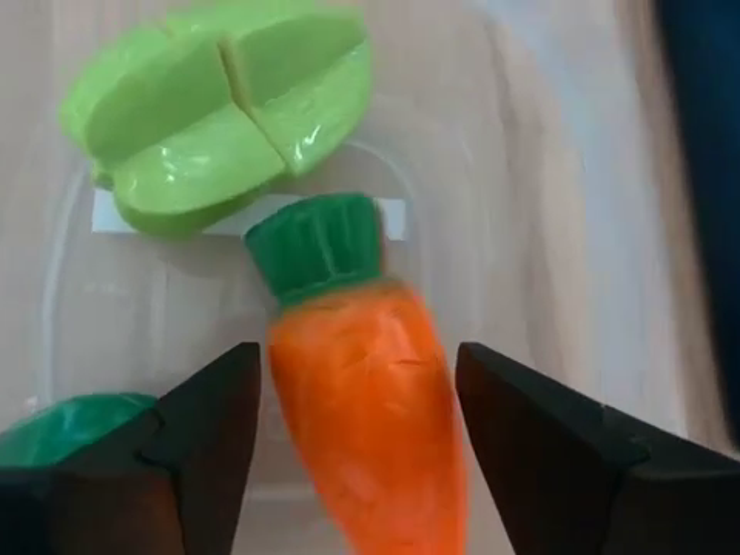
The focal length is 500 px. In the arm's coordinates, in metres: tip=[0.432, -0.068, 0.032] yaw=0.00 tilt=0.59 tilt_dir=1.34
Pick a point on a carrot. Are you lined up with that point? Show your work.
Carrot: at (356, 355)
Spot straight below the gripper: (364, 369)
Gap right in the image ≈ -0.005 m
Gap up in the image ≈ 0.002 m
Image right, in the arm's axes = (cos(yaw), sin(yaw)) = (cos(0.00), sin(0.00)) = (1.000, 0.000)
Image up, in the arm's axes = (-sin(yaw), cos(yaw)) = (0.000, 1.000)
Move = gap right × image right + gap up × image up = -0.005 × (1.000, 0.000) + 0.002 × (0.000, 1.000) = (-0.005, 0.002) m
New position = tip + move = (0.432, -0.068) + (-0.005, 0.002) = (0.427, -0.066) m
Distance to move = √((-0.005)² + 0.002²) = 0.005 m
Lined up (within 0.02 m)? 0.005 < 0.02, so yes
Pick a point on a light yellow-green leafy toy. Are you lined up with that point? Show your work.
Light yellow-green leafy toy: at (216, 102)
Spot straight below the gripper: (364, 369)
Gap right in the image ≈ -0.033 m
Gap up in the image ≈ 0.052 m
Image right, in the arm's axes = (cos(yaw), sin(yaw)) = (cos(0.00), sin(0.00)) = (1.000, 0.000)
Image up, in the arm's axes = (-sin(yaw), cos(yaw)) = (0.000, 1.000)
Move = gap right × image right + gap up × image up = -0.033 × (1.000, 0.000) + 0.052 × (0.000, 1.000) = (-0.033, 0.052) m
New position = tip + move = (0.432, -0.068) + (-0.033, 0.052) = (0.399, -0.016) m
Distance to move = √((-0.033)² + 0.052²) = 0.062 m
Lined up (within 0.02 m)? 0.062 ≥ 0.02, so no
